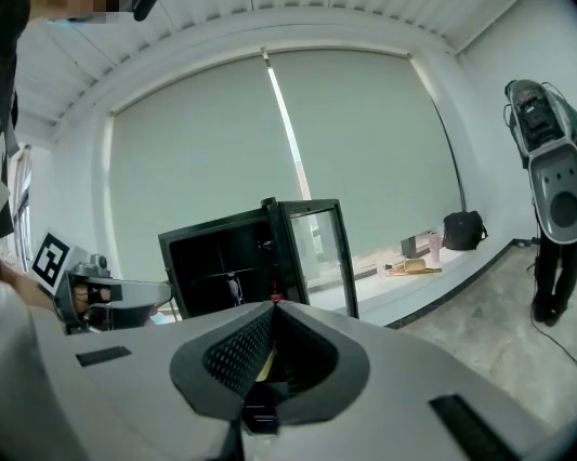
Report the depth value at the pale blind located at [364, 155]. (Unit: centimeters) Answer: 116.2 cm
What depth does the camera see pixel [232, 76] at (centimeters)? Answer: 103.6 cm
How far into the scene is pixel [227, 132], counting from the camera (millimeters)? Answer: 1077 mm
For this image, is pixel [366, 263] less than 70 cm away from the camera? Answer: no
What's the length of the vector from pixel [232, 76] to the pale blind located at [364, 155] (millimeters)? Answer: 1341 mm
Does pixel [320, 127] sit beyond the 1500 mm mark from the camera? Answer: no
